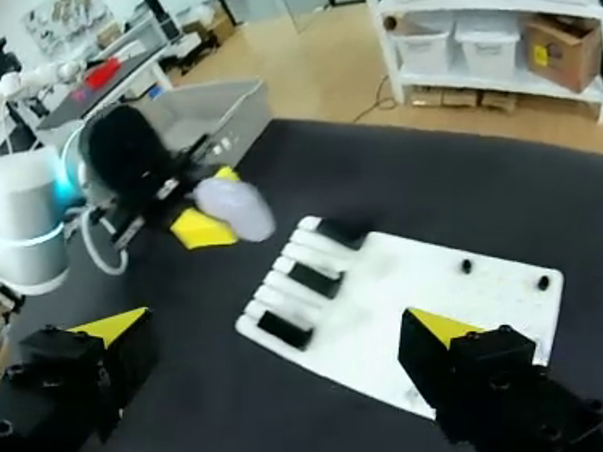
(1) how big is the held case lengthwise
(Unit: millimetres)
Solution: 58mm.
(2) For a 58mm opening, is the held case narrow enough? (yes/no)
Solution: Yes.
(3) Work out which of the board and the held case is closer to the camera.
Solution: The held case.
